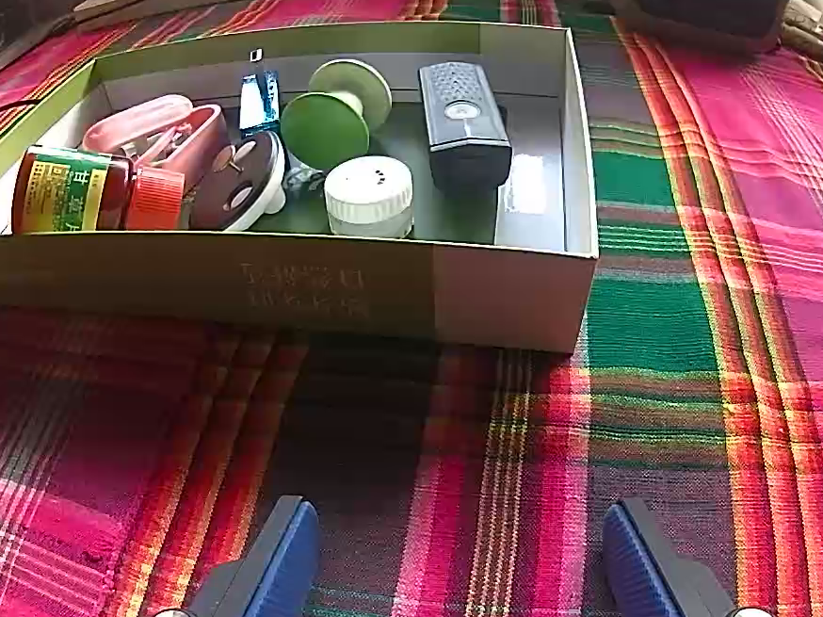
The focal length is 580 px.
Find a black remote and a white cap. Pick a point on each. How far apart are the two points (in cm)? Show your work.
Black remote: pixel (467, 141), depth ≈ 17.5 cm
White cap: pixel (367, 192), depth ≈ 16.5 cm
Offset across the image ≈ 3.6 cm
Depth offset = 17.5 − 16.5 = 1.0 cm
Straight-line distance = √(offset across the image² + depth offset²) = √(3.6² + 1.0²) = 3.7 cm
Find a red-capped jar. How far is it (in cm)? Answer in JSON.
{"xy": [64, 188], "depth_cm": 13.8}
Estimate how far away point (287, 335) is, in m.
0.157
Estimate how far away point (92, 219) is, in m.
0.145
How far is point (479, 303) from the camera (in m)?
0.142
